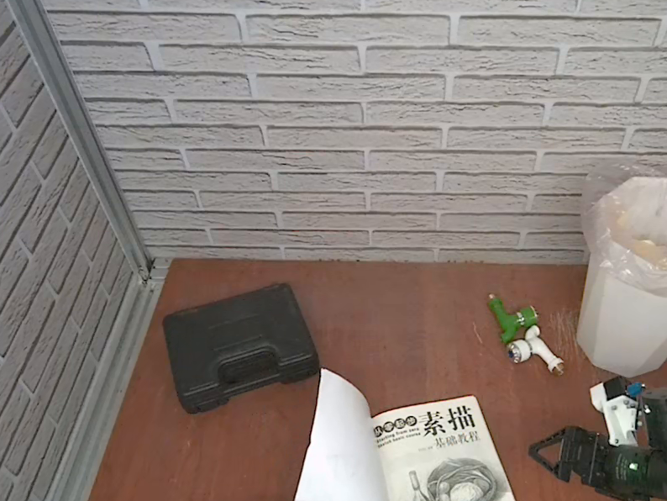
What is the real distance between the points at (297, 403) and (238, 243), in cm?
39.0
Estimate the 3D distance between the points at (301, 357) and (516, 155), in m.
0.514
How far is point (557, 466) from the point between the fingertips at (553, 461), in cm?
9.4
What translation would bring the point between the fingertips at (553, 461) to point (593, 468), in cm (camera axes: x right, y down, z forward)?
2.1, -1.5, -10.7
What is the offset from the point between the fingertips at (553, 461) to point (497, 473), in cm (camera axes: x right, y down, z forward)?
-6.0, 4.1, 9.9
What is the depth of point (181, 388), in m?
0.975
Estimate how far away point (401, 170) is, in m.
1.097
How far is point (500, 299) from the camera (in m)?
1.162
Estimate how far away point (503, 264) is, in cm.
124.6
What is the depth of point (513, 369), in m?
1.072
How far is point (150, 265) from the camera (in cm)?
124.8
